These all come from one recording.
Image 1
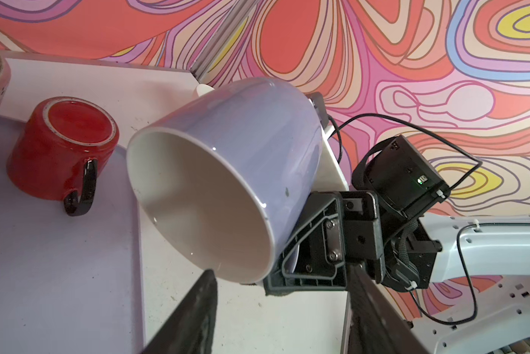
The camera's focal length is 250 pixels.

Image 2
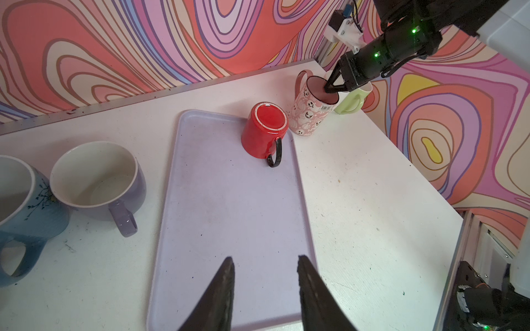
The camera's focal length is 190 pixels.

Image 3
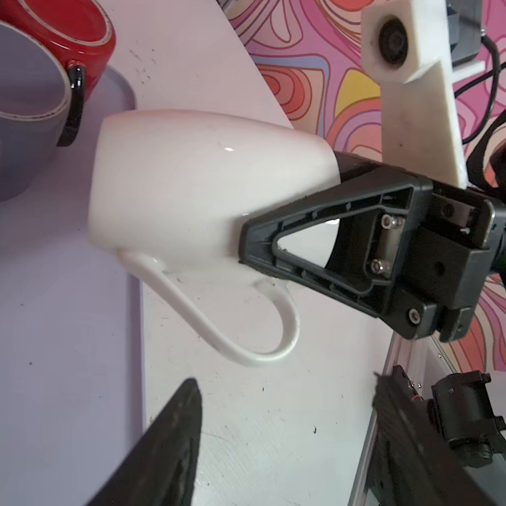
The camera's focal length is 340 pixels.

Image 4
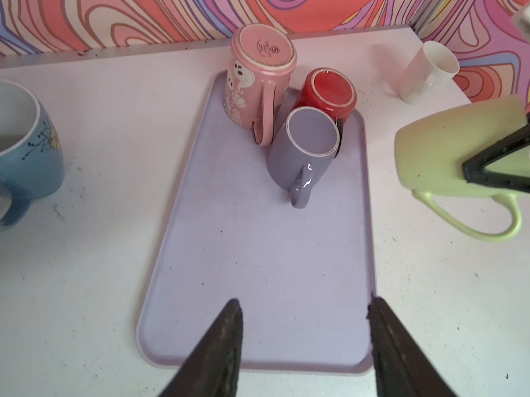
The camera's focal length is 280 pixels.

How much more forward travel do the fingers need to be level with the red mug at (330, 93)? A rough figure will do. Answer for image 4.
approximately 13 inches

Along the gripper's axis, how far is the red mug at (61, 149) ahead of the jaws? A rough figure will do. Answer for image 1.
approximately 7 inches

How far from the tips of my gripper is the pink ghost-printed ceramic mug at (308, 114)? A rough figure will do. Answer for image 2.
approximately 16 inches

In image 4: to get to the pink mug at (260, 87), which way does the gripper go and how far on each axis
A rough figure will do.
2 inches left, then 0 inches up, then 12 inches forward

